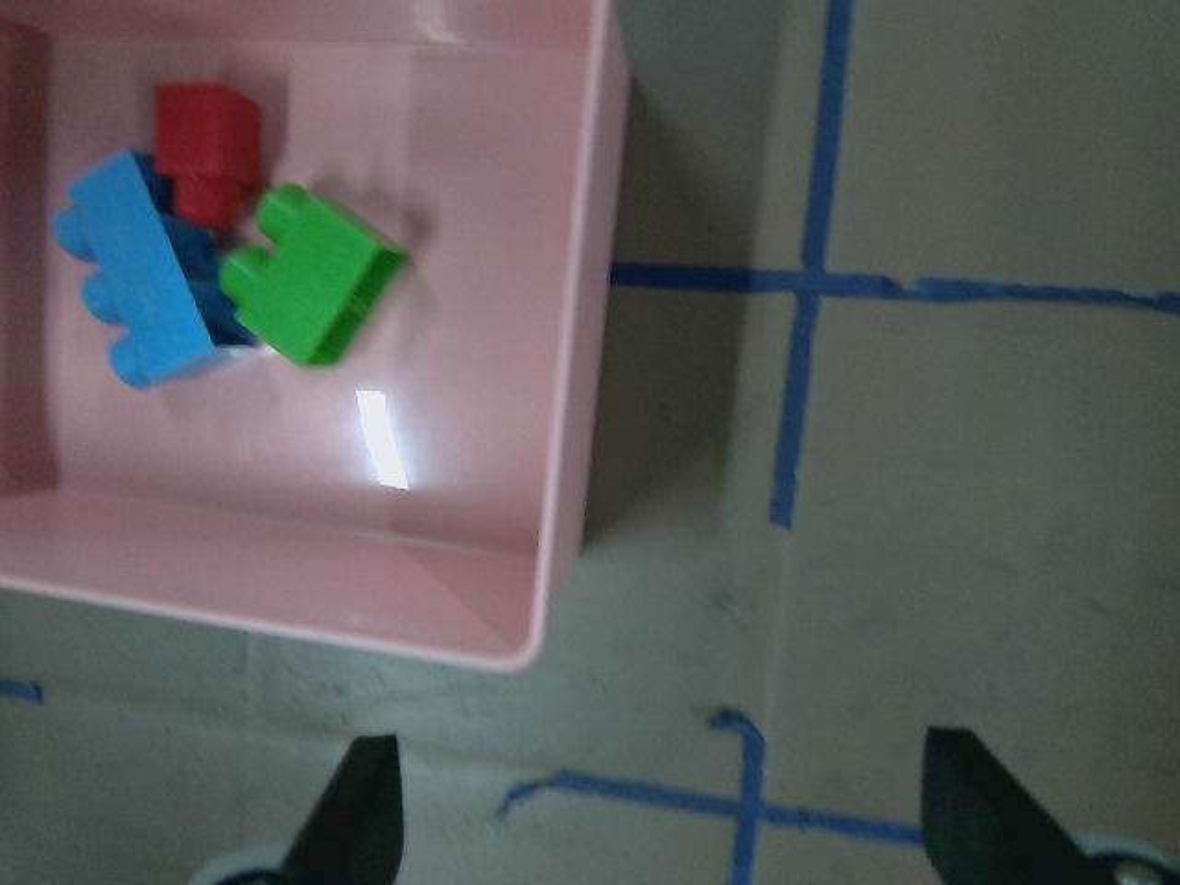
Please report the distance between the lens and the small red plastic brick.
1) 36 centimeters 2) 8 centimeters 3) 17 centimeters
1) 36 centimeters
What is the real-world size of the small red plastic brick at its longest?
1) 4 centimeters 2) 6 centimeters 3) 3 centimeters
2) 6 centimeters
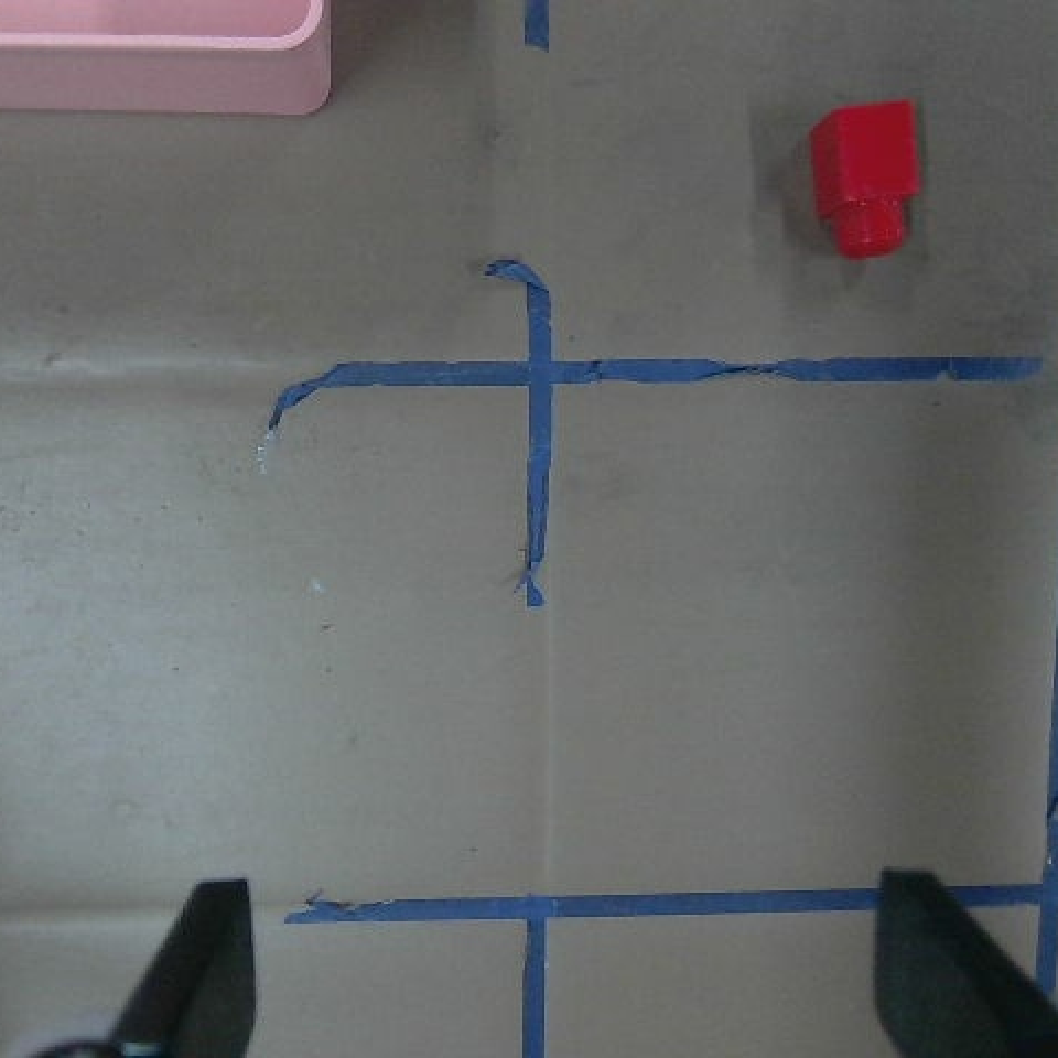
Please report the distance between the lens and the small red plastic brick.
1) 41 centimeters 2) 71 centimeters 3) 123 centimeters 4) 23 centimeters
1) 41 centimeters
